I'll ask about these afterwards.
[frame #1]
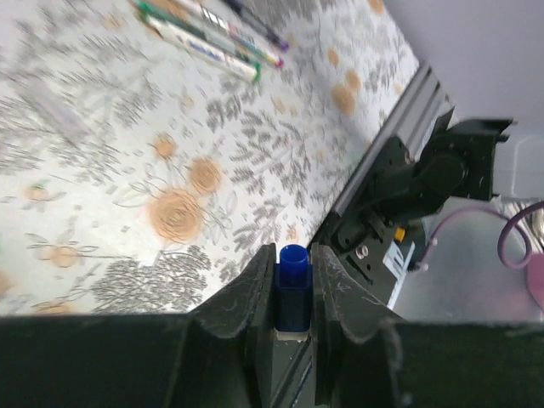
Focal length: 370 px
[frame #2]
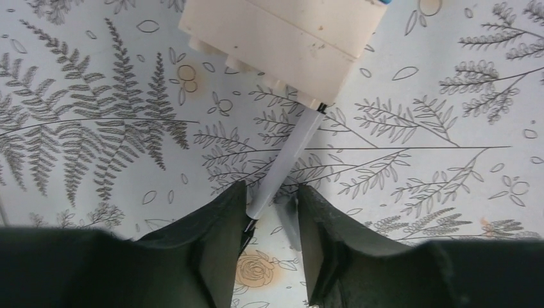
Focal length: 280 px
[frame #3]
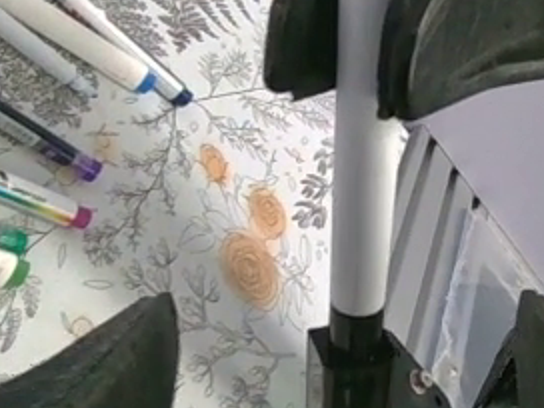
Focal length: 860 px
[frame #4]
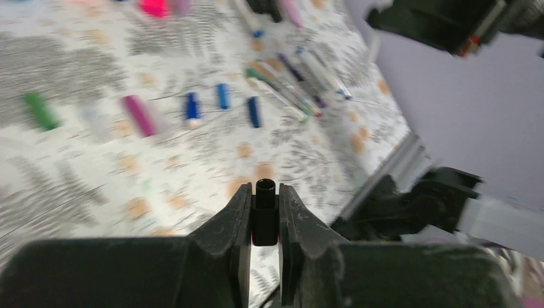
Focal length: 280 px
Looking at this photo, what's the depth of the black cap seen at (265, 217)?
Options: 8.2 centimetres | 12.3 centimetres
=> 12.3 centimetres
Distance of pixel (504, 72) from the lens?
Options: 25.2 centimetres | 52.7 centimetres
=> 52.7 centimetres
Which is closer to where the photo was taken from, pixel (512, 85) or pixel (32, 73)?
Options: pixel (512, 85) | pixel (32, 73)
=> pixel (32, 73)
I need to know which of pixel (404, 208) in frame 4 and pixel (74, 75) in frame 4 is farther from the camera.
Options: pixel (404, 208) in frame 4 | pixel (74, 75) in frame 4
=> pixel (404, 208) in frame 4
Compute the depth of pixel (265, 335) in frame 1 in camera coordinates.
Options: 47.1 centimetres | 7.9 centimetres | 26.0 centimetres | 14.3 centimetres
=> 7.9 centimetres
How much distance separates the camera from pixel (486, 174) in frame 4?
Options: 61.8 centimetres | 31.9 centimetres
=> 61.8 centimetres
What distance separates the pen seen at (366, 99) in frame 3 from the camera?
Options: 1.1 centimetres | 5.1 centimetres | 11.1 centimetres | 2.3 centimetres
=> 11.1 centimetres
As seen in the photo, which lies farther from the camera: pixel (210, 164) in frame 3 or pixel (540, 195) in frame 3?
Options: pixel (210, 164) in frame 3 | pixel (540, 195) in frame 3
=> pixel (540, 195) in frame 3
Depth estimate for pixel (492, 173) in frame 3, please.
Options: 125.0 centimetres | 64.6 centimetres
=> 64.6 centimetres
